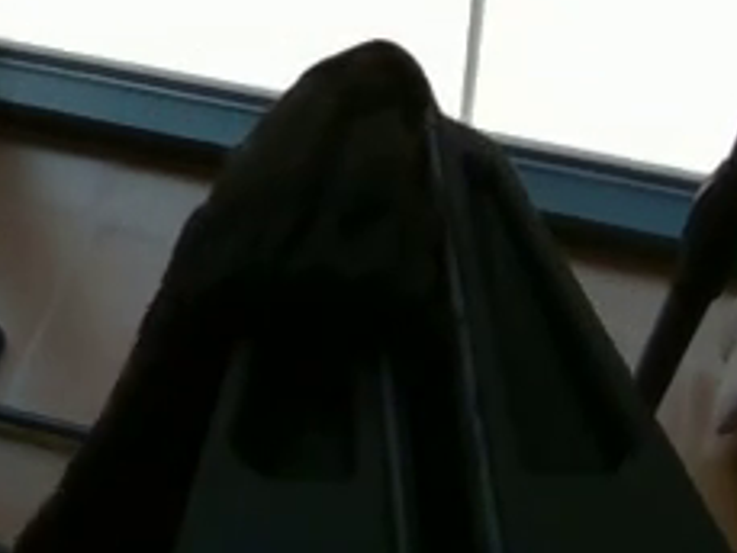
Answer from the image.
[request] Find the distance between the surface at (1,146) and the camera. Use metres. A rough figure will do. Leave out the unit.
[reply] 1.61
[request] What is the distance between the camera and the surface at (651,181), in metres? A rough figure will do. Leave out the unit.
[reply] 1.49
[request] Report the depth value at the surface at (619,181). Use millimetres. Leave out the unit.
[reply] 1502
